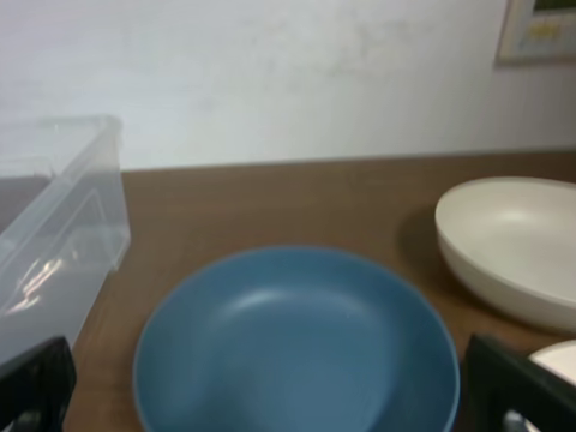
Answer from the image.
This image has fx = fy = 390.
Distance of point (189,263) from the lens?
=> 40 cm
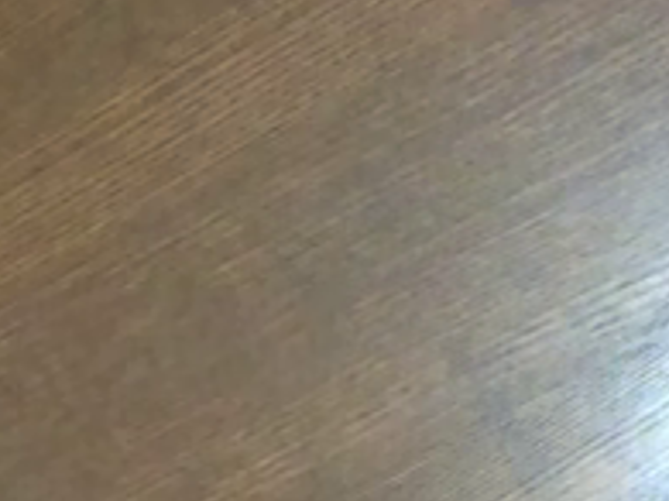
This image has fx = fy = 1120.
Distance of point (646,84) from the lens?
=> 32 cm
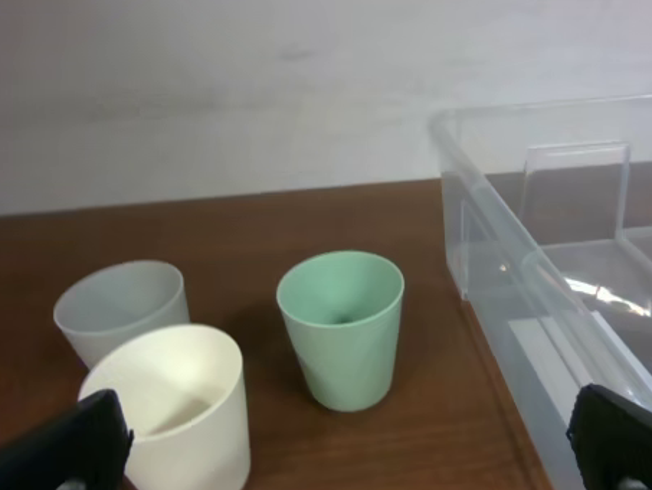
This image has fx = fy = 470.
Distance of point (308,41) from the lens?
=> 55 cm
